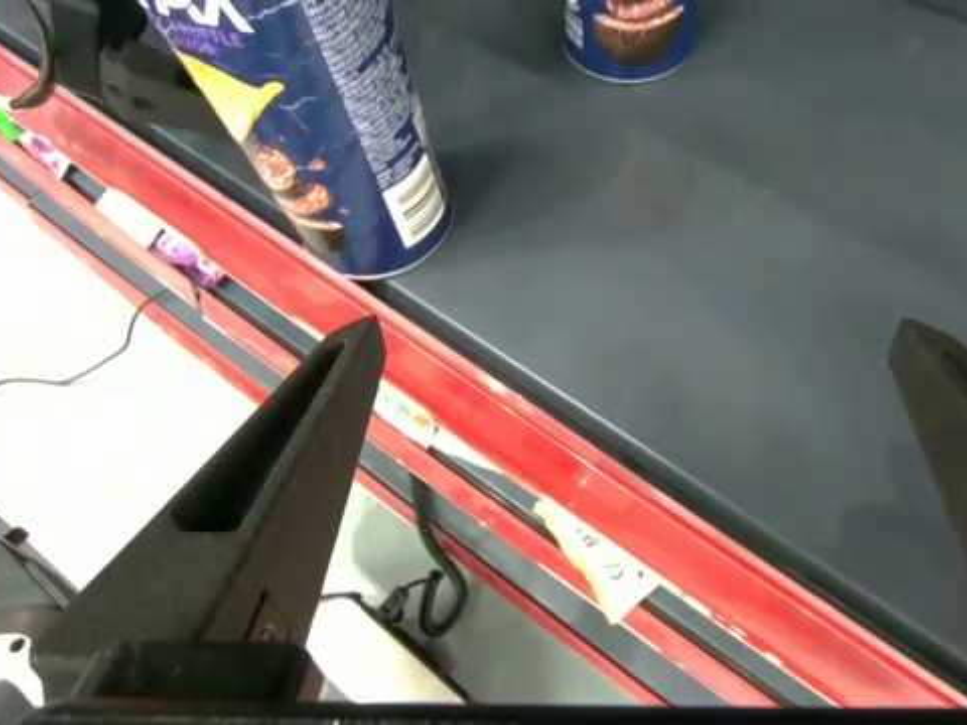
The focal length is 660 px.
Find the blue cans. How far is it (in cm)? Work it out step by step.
Location: (345, 121)
Endpoints: (247, 154), (402, 45)
Span in pixels = sqrt((402 - 247)^2 + (154 - 45)^2) = 189 px
Physical span ≈ 6.0 cm
Depth = focal length * physical span / span in pixels = 660 * 6.0 / 189 = 21.0 cm
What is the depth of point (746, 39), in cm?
33.0
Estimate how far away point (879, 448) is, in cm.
23.1
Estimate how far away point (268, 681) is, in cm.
6.4
